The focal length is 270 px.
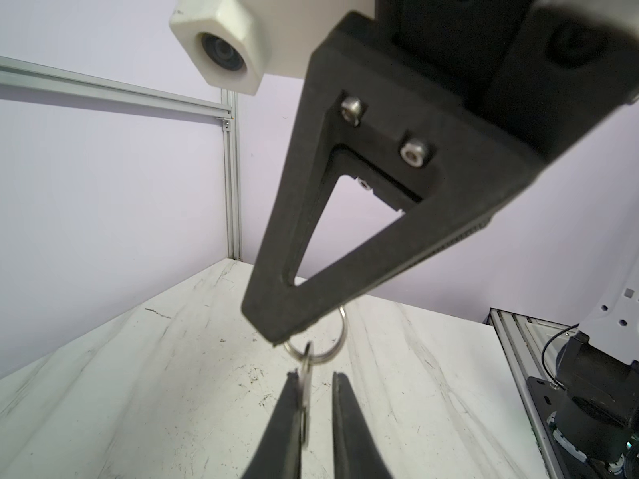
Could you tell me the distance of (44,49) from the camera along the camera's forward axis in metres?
0.38

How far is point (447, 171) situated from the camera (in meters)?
0.06

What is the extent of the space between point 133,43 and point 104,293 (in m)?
0.44

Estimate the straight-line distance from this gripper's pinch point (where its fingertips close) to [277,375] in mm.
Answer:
371

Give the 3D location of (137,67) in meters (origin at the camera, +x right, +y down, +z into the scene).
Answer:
(-0.337, -0.298, 0.496)

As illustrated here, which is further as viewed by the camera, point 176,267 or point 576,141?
point 176,267

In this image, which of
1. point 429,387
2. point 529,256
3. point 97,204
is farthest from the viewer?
point 529,256

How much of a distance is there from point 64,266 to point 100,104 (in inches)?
10.36

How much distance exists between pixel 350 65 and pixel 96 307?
0.63 metres

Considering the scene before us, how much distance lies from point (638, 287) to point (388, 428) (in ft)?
1.02

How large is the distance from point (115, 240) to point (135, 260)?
0.203 ft

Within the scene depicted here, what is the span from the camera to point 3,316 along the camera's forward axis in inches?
15.50

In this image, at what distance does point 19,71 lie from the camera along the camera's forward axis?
349 millimetres

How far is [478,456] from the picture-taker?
1.091ft

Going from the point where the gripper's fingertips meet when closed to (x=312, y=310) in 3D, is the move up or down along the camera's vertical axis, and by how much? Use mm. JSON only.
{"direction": "up", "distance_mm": 31}

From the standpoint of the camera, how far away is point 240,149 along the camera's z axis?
2.502ft

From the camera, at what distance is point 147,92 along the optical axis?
501mm

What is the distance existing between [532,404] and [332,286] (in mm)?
510

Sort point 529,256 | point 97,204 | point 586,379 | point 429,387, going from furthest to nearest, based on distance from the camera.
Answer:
point 529,256 > point 97,204 > point 429,387 > point 586,379

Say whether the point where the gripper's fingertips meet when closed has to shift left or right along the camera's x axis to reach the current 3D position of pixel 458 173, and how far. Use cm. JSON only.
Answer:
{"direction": "right", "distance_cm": 3.3}

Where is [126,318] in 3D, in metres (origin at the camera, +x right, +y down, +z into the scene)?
(-0.373, 0.143, 0.526)

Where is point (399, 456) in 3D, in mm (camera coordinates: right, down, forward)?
(97, 245, 328)

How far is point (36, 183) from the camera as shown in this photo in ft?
1.32

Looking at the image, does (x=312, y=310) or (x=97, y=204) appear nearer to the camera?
(x=312, y=310)

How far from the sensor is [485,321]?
2.167ft

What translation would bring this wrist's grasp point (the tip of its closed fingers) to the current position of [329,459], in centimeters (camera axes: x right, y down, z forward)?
(1.2, 19.2, 22.5)

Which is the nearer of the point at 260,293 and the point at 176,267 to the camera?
the point at 260,293
